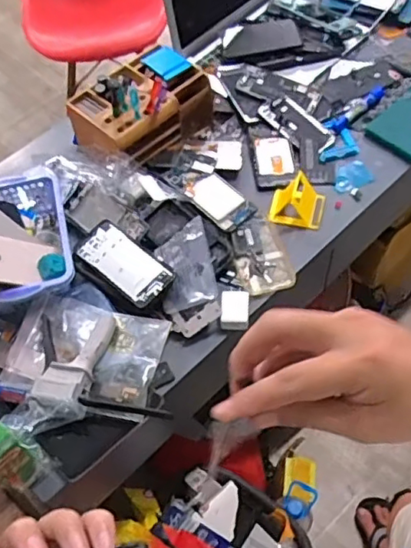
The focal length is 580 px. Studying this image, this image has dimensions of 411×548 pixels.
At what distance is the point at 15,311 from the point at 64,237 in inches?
5.18

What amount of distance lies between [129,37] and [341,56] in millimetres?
832

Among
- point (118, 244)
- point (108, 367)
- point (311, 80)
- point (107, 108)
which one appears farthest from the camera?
point (311, 80)

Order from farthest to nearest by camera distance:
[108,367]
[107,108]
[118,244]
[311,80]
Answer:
1. [311,80]
2. [107,108]
3. [118,244]
4. [108,367]

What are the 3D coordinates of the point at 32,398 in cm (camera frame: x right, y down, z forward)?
(-21.7, 15.7, 71.7)

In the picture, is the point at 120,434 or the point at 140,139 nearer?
the point at 120,434

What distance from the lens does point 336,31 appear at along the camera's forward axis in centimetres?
117.3

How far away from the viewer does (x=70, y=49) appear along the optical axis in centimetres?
180.9

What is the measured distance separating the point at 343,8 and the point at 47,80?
4.755ft

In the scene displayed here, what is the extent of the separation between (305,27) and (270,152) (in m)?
0.327

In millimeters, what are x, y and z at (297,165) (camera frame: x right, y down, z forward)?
(155, -179, 999)

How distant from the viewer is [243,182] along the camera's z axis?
3.225ft

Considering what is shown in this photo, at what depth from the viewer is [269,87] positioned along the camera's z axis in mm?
1093

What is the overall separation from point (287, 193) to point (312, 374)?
2.096 feet

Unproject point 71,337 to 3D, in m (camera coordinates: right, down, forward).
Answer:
(-0.188, 0.090, 0.812)

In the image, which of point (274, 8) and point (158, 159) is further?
point (274, 8)

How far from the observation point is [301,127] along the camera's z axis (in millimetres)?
1036

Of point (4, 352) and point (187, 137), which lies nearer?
point (4, 352)

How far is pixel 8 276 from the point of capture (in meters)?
0.812

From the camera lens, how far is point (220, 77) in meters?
1.120

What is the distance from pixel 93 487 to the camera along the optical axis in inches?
36.18

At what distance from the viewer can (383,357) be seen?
1.060ft

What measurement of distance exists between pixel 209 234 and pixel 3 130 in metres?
1.573
